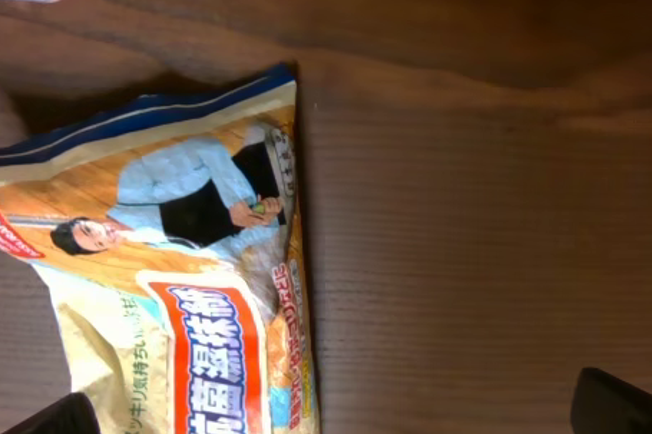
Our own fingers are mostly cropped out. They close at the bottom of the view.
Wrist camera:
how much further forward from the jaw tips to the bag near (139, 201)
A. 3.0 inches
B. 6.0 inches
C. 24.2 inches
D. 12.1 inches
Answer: A
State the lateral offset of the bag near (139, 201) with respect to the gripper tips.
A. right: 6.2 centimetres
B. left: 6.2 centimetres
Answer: B
